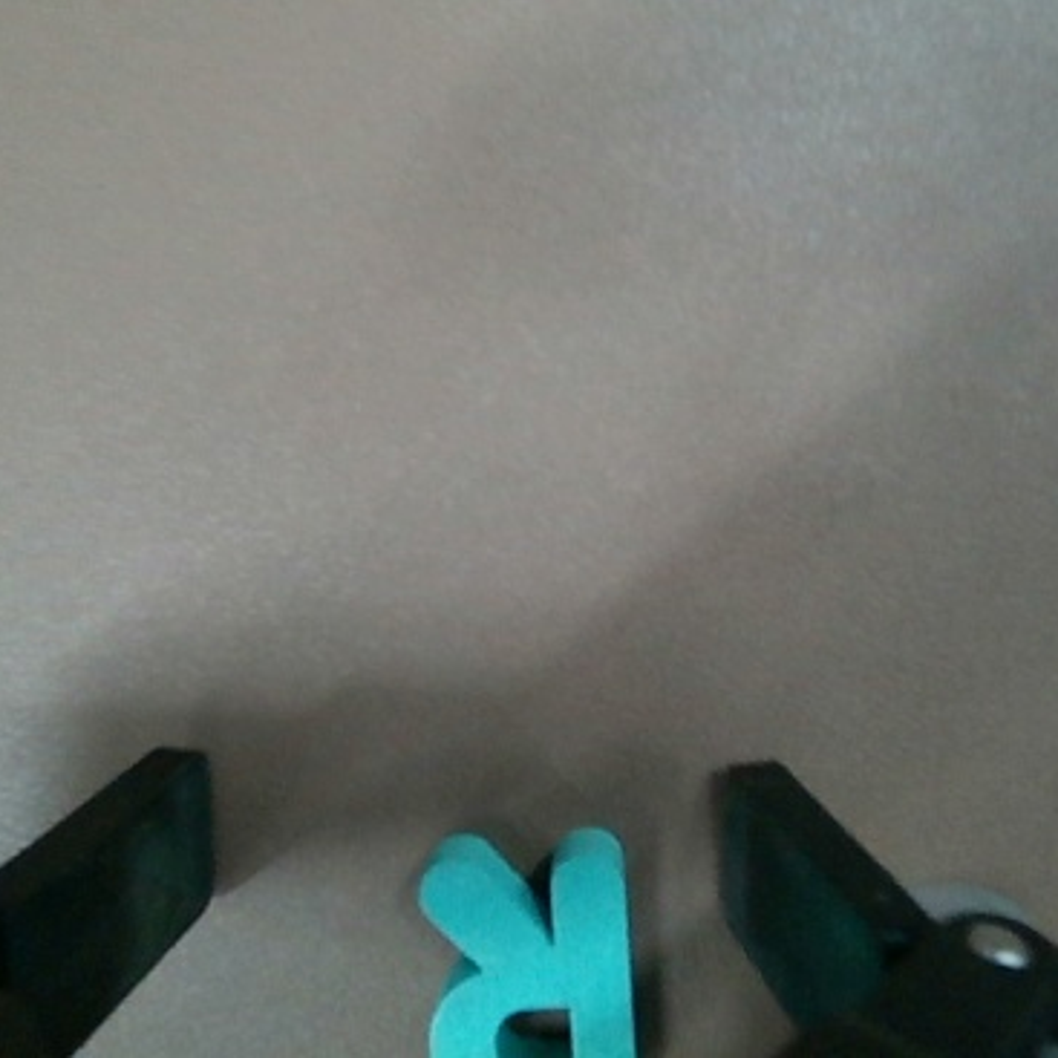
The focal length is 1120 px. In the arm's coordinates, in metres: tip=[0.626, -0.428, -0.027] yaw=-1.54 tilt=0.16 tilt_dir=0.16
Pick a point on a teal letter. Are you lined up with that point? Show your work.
Teal letter: pixel (523, 964)
Where the gripper would land: (472, 800)
Gap right in the picture ≈ 0.009 m
Gap up in the picture ≈ -0.011 m
Picture right, in the arm's axes = (cos(yaw), sin(yaw)) = (cos(-1.54), sin(-1.54)) = (0.031, -1.000)
Picture up, in the arm's axes = (-sin(yaw), cos(yaw)) = (1.000, 0.031)
Move = gap right · picture right + gap up · picture up = 0.009 · (0.031, -1.000) + (-0.011) · (1.000, 0.031) = (-0.011, -0.009) m
Goal = tip + move = (0.626, -0.428) + (-0.011, -0.009) = (0.615, -0.437) m
Length of the move = √((-0.011)² + (-0.009)²) = 0.014 m
Lined up (within 0.02 m)? 0.014 < 0.02, so yes
